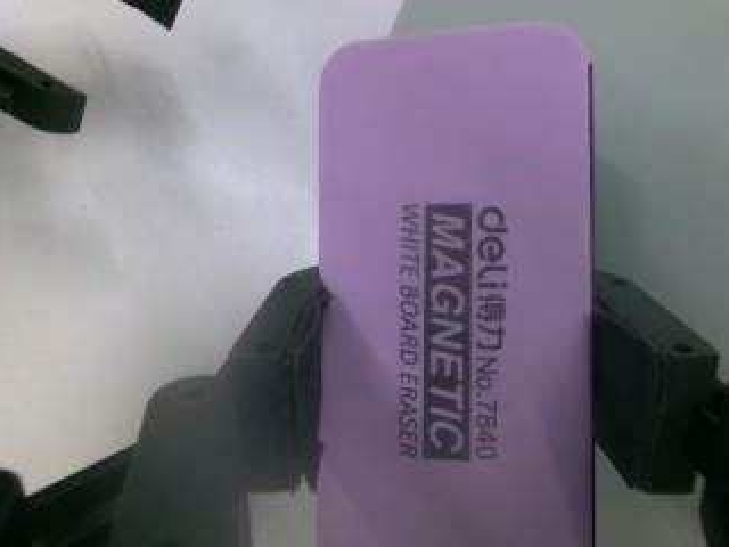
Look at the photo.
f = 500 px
**Question:** Which one is farther, camera-wise: point x=470, y=158 or point x=258, y=299? Tell me briefly.
**Answer:** Point x=258, y=299 is further away.

**Question:** Q: distance between point x=87, y=349 and the purple whiteboard eraser near x=454, y=286? I need it in inches. No need to be exact. Tell me briefly.
**Answer:** About 7 inches.

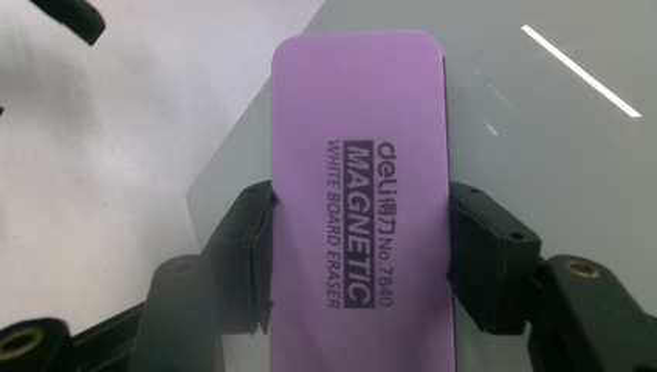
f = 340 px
**Question:** Which one is farther, camera-wise: the purple eraser near x=360, y=192 or point x=72, y=47? Tell me briefly.
**Answer:** Point x=72, y=47 is further away.

**Question:** Q: distance between the purple eraser near x=360, y=192 and point x=72, y=47? I need it in inches. No need to be exact. Tell me briefly.
**Answer:** About 12 inches.

